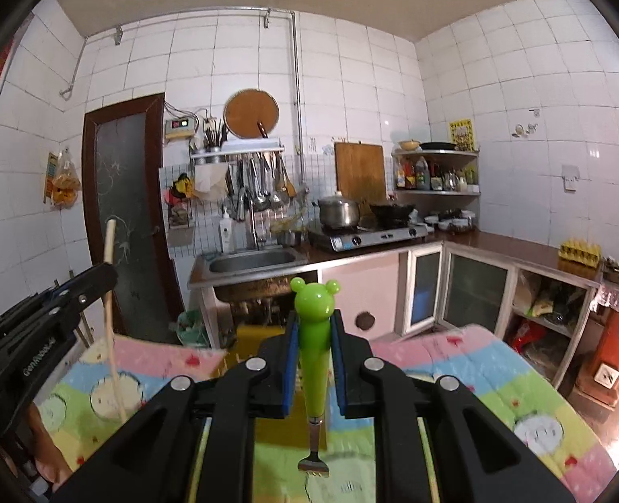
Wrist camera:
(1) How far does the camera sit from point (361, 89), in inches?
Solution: 66.4 inches
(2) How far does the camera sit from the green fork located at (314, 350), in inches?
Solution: 4.4 inches
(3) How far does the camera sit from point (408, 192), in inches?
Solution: 73.0 inches
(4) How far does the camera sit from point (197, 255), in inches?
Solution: 59.7 inches
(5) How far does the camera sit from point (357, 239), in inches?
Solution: 52.1 inches
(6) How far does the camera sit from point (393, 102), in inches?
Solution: 71.5 inches
